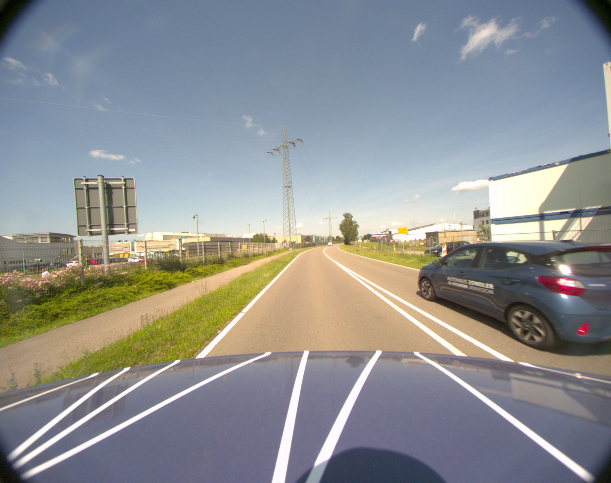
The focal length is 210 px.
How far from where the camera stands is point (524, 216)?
41.0ft

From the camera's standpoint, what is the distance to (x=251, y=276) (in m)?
10.3

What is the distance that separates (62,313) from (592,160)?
21.0 m

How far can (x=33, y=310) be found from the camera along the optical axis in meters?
5.22

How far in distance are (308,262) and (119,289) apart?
12.9 m

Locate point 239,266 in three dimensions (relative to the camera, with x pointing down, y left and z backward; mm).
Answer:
(1844, 5561, -17819)

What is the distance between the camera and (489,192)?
543 inches

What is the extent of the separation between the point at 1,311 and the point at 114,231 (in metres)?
4.47

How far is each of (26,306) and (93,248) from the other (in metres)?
2.12

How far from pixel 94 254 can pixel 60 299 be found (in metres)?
1.61

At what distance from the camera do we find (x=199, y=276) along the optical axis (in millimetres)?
11645

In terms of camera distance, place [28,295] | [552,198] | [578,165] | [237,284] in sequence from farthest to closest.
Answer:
[552,198]
[578,165]
[237,284]
[28,295]

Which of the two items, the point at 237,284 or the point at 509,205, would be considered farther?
the point at 509,205

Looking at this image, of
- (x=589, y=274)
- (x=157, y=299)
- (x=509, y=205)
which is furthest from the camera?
(x=509, y=205)

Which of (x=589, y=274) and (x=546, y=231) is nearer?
(x=589, y=274)

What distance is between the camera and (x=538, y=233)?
12.0 meters

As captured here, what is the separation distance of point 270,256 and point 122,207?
2342cm

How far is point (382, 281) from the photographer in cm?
855

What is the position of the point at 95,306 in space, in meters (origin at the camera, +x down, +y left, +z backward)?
(1.73, 5.83, -5.94)

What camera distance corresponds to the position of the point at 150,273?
936cm

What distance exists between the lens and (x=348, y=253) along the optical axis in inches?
1137

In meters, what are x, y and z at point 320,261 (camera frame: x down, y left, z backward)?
(1.52, -1.22, -18.99)

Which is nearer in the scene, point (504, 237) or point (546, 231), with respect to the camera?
point (546, 231)
